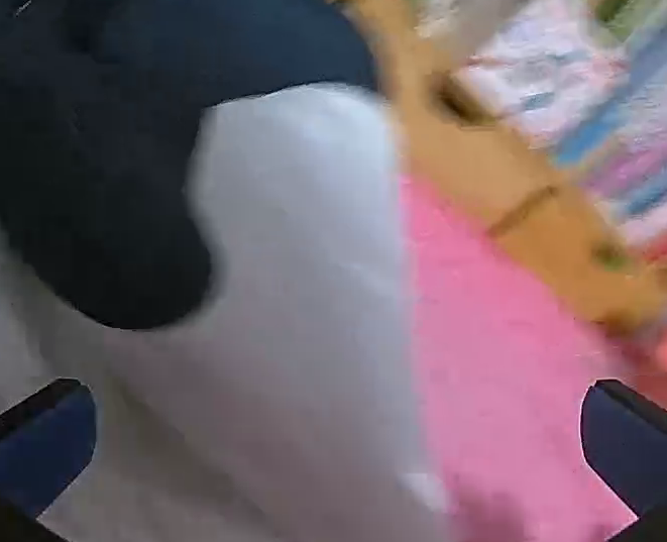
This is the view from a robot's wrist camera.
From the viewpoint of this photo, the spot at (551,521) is 39 centimeters away.
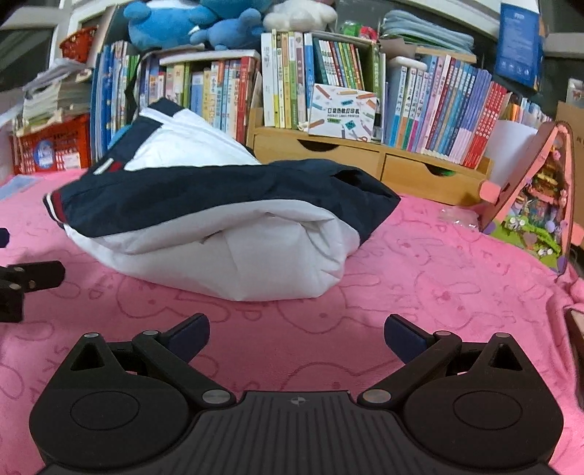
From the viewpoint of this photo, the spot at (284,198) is 20 centimeters away.
